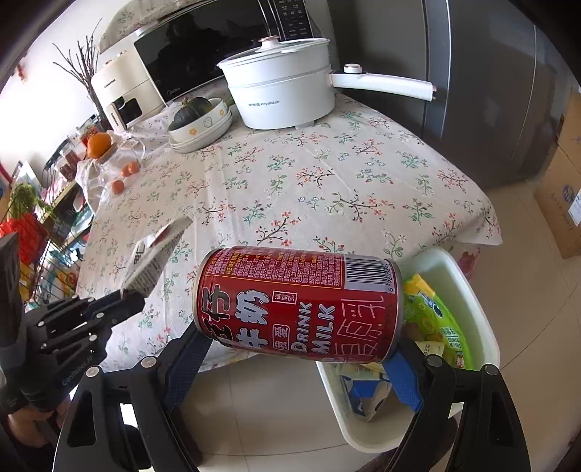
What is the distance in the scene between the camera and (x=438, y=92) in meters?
0.291

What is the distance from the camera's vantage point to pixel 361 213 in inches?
10.21

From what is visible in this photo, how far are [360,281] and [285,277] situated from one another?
29 mm

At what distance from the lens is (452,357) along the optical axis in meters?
0.250

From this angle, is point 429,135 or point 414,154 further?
point 429,135

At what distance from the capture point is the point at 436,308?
0.833ft

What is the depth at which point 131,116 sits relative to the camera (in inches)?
18.80

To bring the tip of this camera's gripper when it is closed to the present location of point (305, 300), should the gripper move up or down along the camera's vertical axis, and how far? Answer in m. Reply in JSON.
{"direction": "up", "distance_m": 0.020}

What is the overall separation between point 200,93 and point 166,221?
1.435 ft

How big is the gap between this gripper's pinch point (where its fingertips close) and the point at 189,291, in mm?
184

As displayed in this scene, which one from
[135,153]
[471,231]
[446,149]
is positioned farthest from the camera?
[135,153]

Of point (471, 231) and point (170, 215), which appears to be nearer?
point (471, 231)

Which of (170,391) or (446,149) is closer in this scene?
(170,391)

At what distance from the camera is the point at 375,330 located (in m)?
0.077

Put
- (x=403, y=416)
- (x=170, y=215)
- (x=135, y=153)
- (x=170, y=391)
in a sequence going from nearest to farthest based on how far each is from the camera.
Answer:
1. (x=170, y=391)
2. (x=403, y=416)
3. (x=170, y=215)
4. (x=135, y=153)

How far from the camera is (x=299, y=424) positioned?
1.303 ft

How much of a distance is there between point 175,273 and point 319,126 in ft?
1.222

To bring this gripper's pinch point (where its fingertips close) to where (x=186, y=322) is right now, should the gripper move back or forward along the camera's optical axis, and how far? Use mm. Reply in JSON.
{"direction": "forward", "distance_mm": 105}

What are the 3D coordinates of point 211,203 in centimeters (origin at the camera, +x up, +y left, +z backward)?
(8.4, 12.9, -33.8)

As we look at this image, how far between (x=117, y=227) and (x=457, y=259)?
67.5 centimetres

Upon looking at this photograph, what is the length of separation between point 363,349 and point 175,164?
1.780 ft

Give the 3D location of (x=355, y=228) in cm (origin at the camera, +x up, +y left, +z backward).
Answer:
(3.2, -7.3, -25.1)

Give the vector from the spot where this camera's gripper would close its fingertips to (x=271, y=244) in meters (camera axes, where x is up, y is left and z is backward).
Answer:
(0.050, 0.025, -0.136)

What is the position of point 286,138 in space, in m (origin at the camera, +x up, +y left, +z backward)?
(0.226, 0.011, -0.390)

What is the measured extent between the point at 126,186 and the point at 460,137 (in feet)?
2.851

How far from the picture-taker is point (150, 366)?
6.5cm

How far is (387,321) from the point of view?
7.7cm
